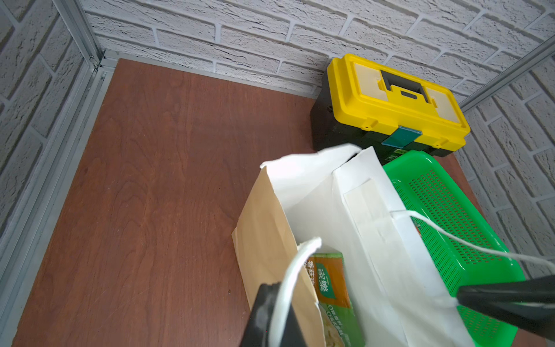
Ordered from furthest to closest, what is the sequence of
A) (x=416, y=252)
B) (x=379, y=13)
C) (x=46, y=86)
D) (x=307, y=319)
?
(x=379, y=13)
(x=46, y=86)
(x=416, y=252)
(x=307, y=319)

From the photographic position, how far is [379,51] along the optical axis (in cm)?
54.9

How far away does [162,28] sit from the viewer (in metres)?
0.478

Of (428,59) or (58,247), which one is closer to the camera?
(58,247)

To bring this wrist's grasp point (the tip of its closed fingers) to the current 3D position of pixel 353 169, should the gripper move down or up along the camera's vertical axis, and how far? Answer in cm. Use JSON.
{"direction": "up", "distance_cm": 5.8}

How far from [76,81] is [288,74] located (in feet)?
1.742

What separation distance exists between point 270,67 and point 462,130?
0.518 m

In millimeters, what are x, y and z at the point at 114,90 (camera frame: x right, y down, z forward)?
(-370, -188, 450)

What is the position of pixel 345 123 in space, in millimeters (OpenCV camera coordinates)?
(156, -110, 427)

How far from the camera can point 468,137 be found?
0.719 meters

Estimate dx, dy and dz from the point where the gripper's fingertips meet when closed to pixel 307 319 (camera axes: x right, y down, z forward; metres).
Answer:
(0.026, 0.055, 0.058)

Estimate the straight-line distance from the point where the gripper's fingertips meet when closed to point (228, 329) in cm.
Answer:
30.9

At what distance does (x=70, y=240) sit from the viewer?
316 mm

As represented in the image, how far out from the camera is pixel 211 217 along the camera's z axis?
1.287 feet

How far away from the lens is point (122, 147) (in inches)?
15.77

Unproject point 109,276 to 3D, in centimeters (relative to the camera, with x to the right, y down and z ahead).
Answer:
(-26.4, 14.9, 31.1)

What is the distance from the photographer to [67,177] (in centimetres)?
35.6

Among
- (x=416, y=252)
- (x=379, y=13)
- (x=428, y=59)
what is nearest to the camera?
(x=416, y=252)

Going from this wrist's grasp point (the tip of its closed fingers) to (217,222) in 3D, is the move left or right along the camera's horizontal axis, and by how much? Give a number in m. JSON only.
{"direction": "left", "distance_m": 0.115}

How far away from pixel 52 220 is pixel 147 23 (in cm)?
44.2

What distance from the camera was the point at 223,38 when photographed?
0.504m

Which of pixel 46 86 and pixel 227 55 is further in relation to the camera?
pixel 227 55

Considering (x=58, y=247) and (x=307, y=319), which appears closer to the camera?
(x=307, y=319)

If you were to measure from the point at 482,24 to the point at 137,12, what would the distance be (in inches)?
33.83

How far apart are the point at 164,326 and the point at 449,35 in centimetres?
89.5

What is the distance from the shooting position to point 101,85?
462 mm

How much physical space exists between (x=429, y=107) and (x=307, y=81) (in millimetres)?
336
